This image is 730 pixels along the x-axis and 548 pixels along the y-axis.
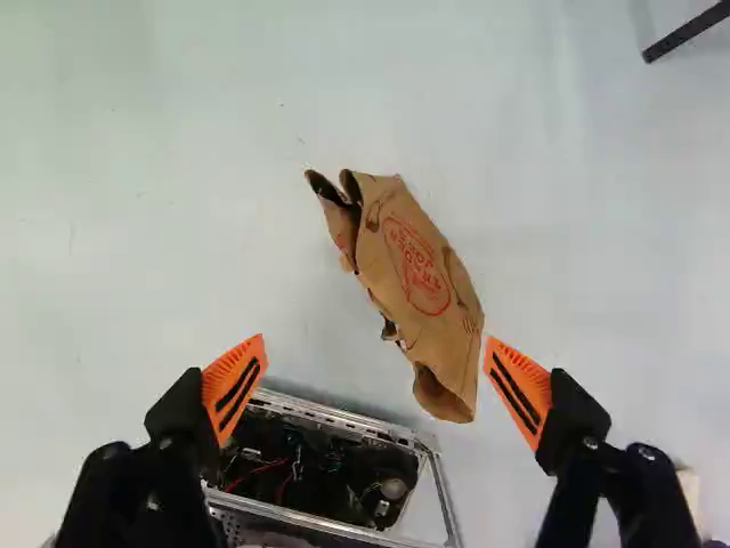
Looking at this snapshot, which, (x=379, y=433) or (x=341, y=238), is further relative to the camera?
(x=379, y=433)

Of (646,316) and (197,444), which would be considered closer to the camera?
(197,444)

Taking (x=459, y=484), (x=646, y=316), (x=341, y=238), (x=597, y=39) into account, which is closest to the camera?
(x=341, y=238)

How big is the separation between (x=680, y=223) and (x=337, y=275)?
80.9 centimetres

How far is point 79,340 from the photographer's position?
67.6 cm

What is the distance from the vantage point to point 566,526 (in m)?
0.078

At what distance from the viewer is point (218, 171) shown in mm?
588

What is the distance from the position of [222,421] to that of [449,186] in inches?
23.21

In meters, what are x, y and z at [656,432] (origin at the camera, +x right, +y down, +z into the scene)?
(0.793, 0.415, 0.745)

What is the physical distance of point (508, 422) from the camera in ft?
2.374

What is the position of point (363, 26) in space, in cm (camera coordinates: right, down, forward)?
(-2.6, -51.1, 52.7)

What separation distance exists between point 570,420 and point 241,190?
2.196ft

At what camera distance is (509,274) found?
0.635 meters

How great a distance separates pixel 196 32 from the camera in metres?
0.530

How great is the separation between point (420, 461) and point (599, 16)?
1028mm

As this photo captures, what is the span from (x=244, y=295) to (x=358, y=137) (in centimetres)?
44.1

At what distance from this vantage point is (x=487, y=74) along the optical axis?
545 millimetres

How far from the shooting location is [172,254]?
62.7 centimetres

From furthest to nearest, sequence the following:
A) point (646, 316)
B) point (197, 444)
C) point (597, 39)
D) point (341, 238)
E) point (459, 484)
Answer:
point (459, 484) → point (646, 316) → point (597, 39) → point (341, 238) → point (197, 444)

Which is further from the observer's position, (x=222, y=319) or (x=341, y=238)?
(x=222, y=319)

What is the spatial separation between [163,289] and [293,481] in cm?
52.8

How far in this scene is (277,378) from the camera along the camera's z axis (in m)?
0.694

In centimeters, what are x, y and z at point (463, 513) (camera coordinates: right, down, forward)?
(25.7, 67.1, 79.3)
